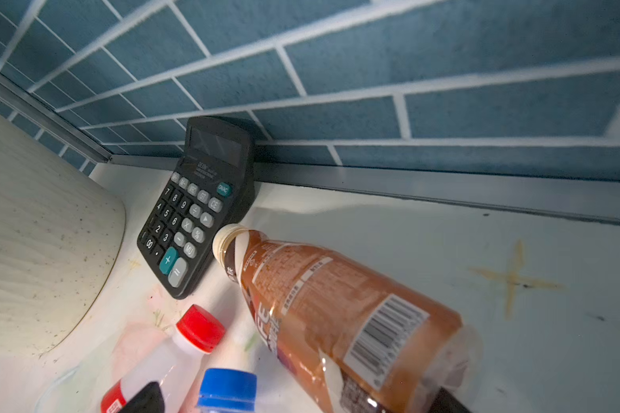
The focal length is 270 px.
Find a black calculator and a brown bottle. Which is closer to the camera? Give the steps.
Black calculator: pixel (206, 198), depth ≈ 24.0 cm
Brown bottle: pixel (367, 342), depth ≈ 8.6 cm
Comparison: 8.6 < 24.0
Closer: brown bottle
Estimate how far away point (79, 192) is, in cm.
30.9
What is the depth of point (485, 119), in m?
0.143
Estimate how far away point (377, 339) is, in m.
0.085
